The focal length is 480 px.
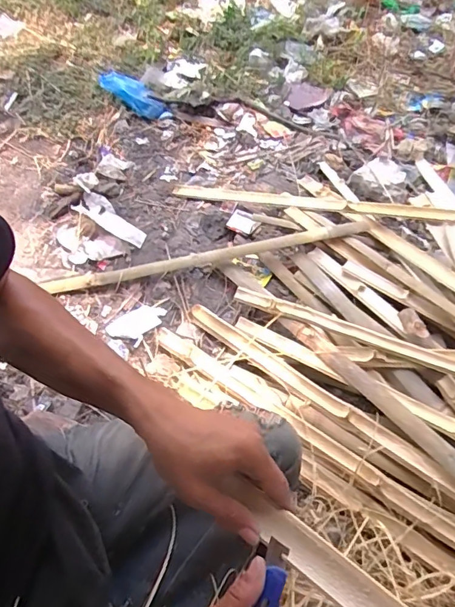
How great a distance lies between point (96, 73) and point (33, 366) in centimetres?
126.1

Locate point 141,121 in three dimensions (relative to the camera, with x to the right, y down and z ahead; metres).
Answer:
(-0.250, -0.526, 1.380)

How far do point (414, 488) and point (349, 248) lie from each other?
20.72 inches

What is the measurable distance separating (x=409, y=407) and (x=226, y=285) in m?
0.466

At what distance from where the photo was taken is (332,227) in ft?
3.673

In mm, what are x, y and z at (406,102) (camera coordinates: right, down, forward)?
(568, -638, 1511)

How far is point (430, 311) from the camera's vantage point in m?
0.991

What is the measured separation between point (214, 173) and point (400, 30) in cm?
88.7

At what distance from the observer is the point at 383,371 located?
36.14 inches

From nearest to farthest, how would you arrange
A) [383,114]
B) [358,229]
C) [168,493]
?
[168,493] → [358,229] → [383,114]

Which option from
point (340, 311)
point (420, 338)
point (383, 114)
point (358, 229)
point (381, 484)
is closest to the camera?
point (381, 484)

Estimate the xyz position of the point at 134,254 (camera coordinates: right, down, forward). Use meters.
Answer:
(-0.221, -0.116, 1.130)

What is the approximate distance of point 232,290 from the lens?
3.569 feet

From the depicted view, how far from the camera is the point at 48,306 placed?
46.4 cm

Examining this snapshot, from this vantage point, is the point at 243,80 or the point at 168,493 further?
the point at 243,80

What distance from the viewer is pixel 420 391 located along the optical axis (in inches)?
34.80

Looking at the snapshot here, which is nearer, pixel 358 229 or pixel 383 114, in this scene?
pixel 358 229

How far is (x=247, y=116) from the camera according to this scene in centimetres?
143.4

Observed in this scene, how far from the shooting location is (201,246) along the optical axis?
3.802ft

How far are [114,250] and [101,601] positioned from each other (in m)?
0.761

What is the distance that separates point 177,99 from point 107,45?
0.363 metres

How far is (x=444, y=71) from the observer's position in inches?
60.61

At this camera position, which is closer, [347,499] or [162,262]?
[347,499]
